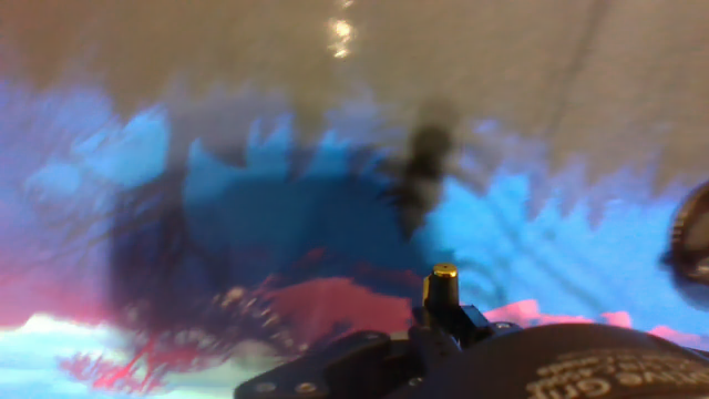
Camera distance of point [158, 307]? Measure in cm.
33.3 cm

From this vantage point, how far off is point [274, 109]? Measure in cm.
31.5 cm

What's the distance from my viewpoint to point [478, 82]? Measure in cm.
32.7 cm

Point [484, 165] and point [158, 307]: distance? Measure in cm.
23.8 cm

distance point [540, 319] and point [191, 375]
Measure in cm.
25.3 cm

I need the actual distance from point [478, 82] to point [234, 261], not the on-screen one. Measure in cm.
19.9 cm

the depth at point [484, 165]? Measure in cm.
34.1 cm

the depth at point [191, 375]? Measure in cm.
34.6 cm

